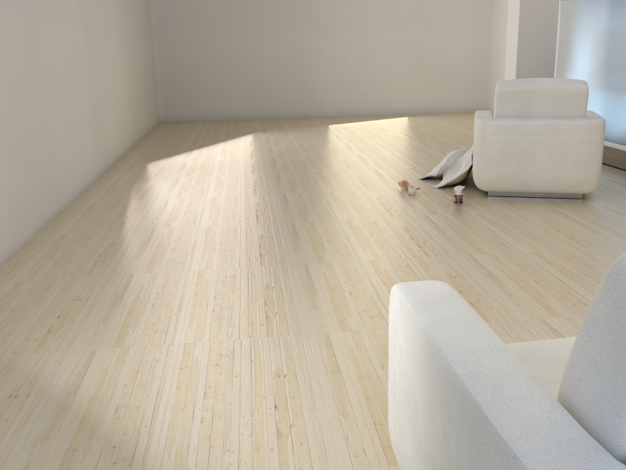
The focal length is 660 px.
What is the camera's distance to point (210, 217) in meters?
4.54

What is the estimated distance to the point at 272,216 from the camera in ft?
14.9

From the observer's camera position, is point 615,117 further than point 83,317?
Yes

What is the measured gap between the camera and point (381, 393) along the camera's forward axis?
2.18 meters

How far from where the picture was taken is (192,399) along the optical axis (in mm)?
2177

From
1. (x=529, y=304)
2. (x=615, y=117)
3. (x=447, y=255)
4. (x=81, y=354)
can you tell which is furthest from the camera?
(x=615, y=117)

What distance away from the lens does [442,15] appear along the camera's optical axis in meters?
10.7

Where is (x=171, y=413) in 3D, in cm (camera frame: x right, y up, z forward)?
(-45, -56, 210)

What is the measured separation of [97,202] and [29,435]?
10.9 feet

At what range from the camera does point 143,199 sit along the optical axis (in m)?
5.18

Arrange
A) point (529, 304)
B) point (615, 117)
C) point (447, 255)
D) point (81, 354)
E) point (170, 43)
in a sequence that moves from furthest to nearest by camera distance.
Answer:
1. point (170, 43)
2. point (615, 117)
3. point (447, 255)
4. point (529, 304)
5. point (81, 354)

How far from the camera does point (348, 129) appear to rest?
30.4ft

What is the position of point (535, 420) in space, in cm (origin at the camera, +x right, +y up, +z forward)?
(32, -27, 95)

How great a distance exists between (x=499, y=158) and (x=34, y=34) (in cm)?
330

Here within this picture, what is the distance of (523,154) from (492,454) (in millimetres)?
4064

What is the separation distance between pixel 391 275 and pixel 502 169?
1.89 m

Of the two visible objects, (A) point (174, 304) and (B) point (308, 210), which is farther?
(B) point (308, 210)

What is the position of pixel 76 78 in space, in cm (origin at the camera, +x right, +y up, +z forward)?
(-194, 128, 548)

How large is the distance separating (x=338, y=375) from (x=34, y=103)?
3092mm

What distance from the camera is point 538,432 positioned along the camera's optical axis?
92 centimetres

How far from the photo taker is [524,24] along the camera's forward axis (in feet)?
25.9

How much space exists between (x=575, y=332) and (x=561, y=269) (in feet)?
2.59

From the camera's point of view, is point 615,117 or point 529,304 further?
point 615,117
